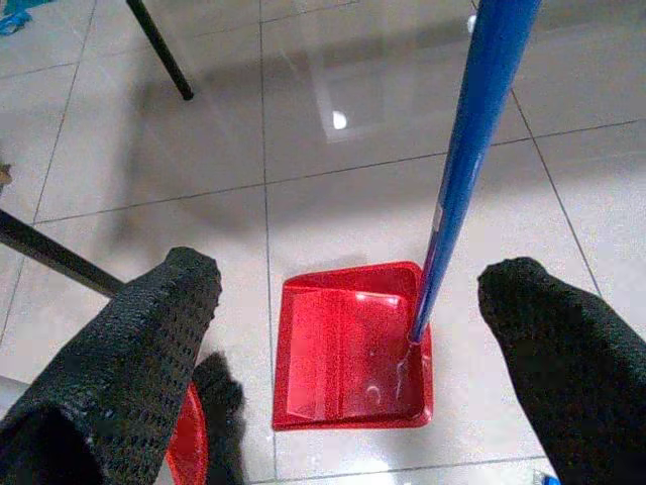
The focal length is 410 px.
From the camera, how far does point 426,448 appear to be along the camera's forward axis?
61.3cm

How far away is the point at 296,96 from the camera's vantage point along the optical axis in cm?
95.0

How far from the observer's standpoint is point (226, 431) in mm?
670

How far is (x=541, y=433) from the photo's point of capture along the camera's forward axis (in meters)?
0.079

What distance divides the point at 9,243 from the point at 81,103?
752mm

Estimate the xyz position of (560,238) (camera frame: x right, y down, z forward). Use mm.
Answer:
(419, 6, 713)

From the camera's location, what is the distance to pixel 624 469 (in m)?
0.062

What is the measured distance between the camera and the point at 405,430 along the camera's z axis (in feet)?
2.066

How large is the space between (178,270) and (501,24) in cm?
9.2

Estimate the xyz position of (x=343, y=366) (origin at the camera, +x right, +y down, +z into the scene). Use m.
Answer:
(0.036, 0.222, 0.691)

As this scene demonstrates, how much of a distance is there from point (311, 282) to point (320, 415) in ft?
0.738

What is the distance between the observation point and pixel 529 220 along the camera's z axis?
0.736 meters

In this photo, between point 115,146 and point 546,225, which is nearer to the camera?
point 546,225

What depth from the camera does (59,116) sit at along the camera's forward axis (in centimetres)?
105.9

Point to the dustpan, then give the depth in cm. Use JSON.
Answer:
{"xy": [348, 345], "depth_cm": 70.7}

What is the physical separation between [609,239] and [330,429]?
1.873 ft

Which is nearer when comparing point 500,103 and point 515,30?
point 515,30

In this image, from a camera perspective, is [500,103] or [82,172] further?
[82,172]

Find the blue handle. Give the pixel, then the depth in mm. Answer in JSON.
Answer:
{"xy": [464, 161], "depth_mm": 143}
